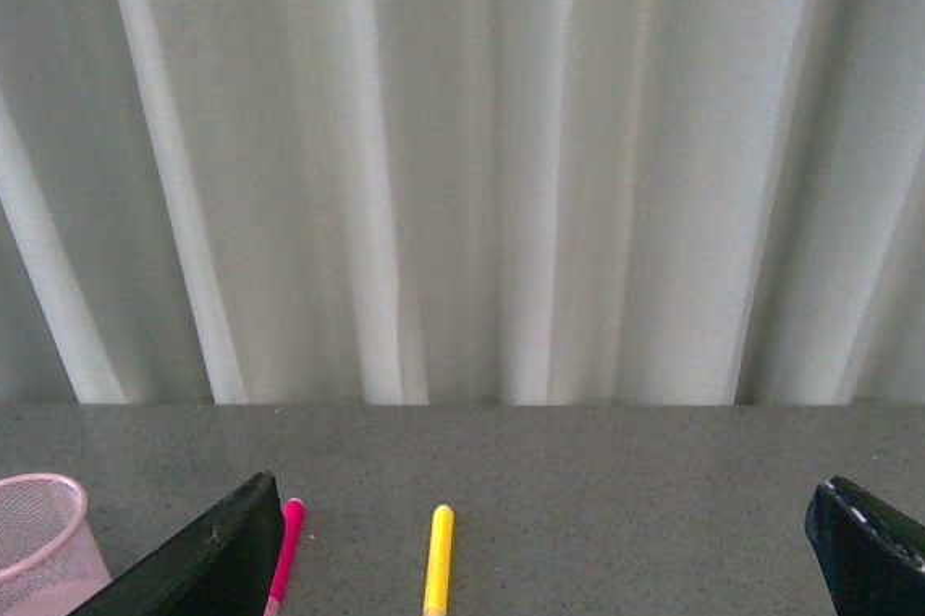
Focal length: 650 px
> Compute the lateral displacement of the cup from the center of the fingertips.
(A) 0.245 m right (B) 0.245 m left
B
> how far do the fingers have to go forward to get to the cup
(A) 0.074 m (B) 0.158 m
B
> To aim straight at the cup, how far up or down in the gripper's own frame should the gripper travel?
(A) 0.197 m down (B) 0.197 m up
A
